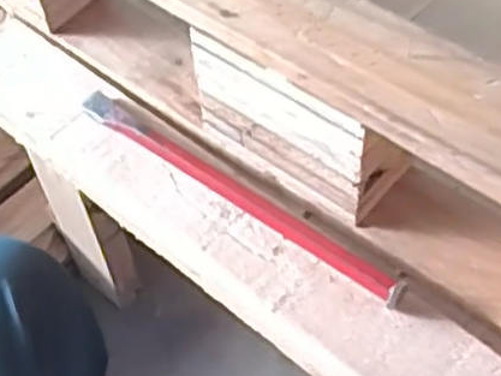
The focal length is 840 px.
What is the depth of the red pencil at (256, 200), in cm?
49.6
